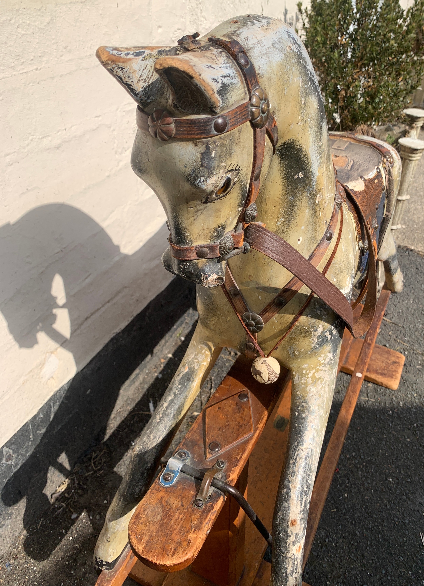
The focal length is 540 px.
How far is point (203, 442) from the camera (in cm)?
71.1
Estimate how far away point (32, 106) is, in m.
0.841
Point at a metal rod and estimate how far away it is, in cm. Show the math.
Pixel: (231, 493)
Edges: (163, 458), (271, 536)
Size in the image = √((271 - 163)² + (536 - 458)²) = 133 px
Actual size ≈ 16.6 cm
Distance = focal length × actual size / size in the image = 540 × 16.6 / 133 = 67.4 cm
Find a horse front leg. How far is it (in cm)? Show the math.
Pixel: (153, 446)
Edges: (95, 567), (206, 335)
Size in the image = √((206 - 95)² + (567 - 335)²) = 257 px
Actual size ≈ 35.6 cm
Distance = focal length × actual size / size in the image = 540 × 35.6 / 257 = 74.8 cm
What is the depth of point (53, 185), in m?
0.922
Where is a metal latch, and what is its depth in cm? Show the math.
Pixel: (174, 468)
Edges: (162, 485), (186, 449)
Size in the image = √((186 - 162)² + (485 - 449)²) = 43 px
Actual size ≈ 5.4 cm
Distance = focal length × actual size / size in the image = 540 × 5.4 / 43 = 67.8 cm
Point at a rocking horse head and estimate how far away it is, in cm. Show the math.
Pixel: (214, 130)
Edges: (186, 278), (240, 17)
Size in the image = √((240 - 186)² + (278 - 17)²) = 267 px
Actual size ≈ 26.1 cm
Distance = focal length × actual size / size in the image = 540 × 26.1 / 267 = 52.8 cm
